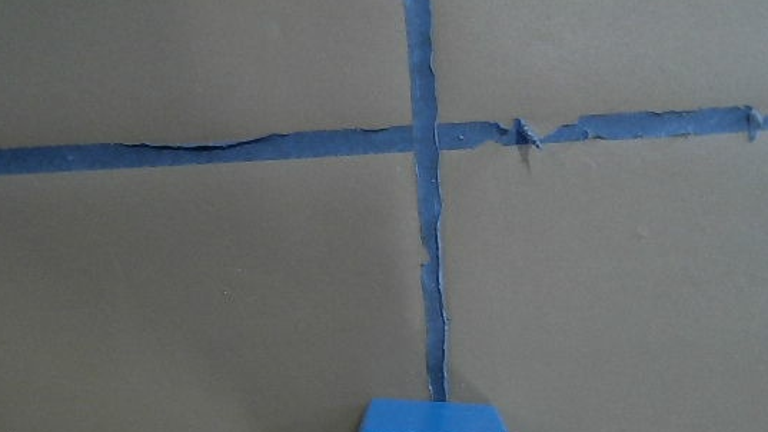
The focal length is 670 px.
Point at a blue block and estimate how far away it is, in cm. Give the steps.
Pixel: (394, 418)
Edges: (364, 420), (502, 424)
Apparent span = √((502 − 364)² + (424 − 420)²) = 138 px
Actual span ≈ 4.8 cm
Depth = focal length × actual span / apparent span = 670 × 4.8 / 138 = 23.3 cm
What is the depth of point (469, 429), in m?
0.222
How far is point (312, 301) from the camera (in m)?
0.257
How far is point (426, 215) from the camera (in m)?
0.255
